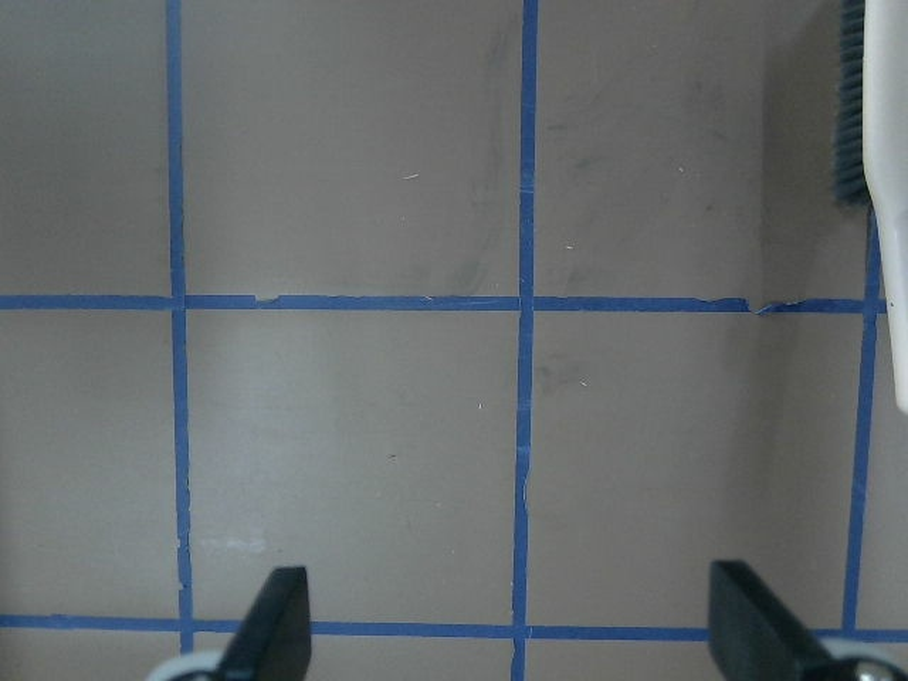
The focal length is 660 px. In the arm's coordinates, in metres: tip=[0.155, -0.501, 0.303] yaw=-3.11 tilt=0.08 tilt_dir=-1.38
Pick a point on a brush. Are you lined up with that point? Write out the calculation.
Brush: at (888, 283)
Going straight down, the gripper lands at: (484, 415)
Offset right in the image ≈ 0.242 m
Offset up in the image ≈ 0.082 m
Image right, in the arm's axes = (cos(yaw), sin(yaw)) = (cos(-3.11), sin(-3.11)) = (-1.000, -0.032)
Image up, in the arm's axes = (-sin(yaw), cos(yaw)) = (0.032, -1.000)
Move = offset right · image right + offset up · image up = 0.242 · (-1.000, -0.032) + 0.082 · (0.032, -1.000) = (-0.239, -0.090) m
Goal = tip + move = (0.155, -0.501) + (-0.239, -0.090) = (-0.084, -0.591) m
Distance to move = √((-0.239)² + (-0.090)²) = 0.255 m
Lined up (within 0.02 m)? 0.255 ≥ 0.02, so no
